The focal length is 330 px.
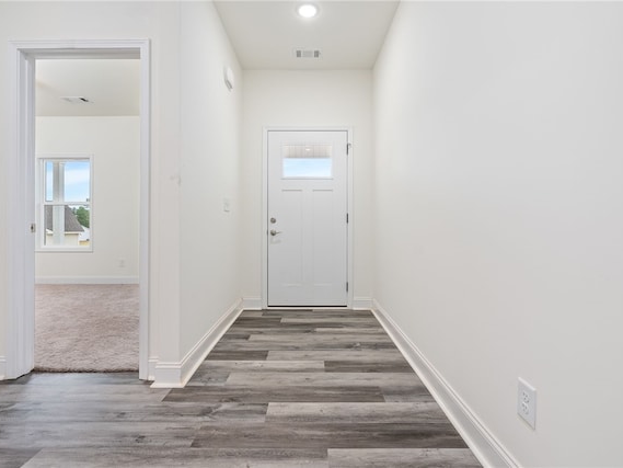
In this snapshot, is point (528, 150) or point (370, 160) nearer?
point (528, 150)

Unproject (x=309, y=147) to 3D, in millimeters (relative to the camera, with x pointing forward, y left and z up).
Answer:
(3723, 28, 968)

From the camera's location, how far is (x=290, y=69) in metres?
3.66

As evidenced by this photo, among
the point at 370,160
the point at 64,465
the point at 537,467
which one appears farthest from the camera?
the point at 370,160

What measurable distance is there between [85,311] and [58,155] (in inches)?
130

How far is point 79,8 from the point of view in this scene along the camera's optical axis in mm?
1931

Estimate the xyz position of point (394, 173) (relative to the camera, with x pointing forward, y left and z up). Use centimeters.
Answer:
(274, -68, 49)

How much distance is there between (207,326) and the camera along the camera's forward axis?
2426mm

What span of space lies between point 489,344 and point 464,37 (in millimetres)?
1308

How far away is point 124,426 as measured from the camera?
1.48 m

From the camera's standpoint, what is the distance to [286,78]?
12.0 ft

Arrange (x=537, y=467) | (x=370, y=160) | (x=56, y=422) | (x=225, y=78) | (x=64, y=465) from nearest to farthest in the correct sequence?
1. (x=537, y=467)
2. (x=64, y=465)
3. (x=56, y=422)
4. (x=225, y=78)
5. (x=370, y=160)

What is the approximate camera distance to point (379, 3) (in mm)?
2617

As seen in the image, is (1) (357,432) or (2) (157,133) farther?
(2) (157,133)

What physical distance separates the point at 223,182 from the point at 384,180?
4.78 feet

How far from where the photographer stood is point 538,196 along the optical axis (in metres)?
1.00

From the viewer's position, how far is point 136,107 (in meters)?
5.00

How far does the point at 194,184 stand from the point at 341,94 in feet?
7.37

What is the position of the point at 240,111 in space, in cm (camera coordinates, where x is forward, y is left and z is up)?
(358, 77, 132)

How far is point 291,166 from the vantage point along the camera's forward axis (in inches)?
147

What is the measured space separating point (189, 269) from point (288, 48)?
2412 mm

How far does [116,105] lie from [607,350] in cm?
590

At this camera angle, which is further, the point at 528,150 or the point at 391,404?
the point at 391,404
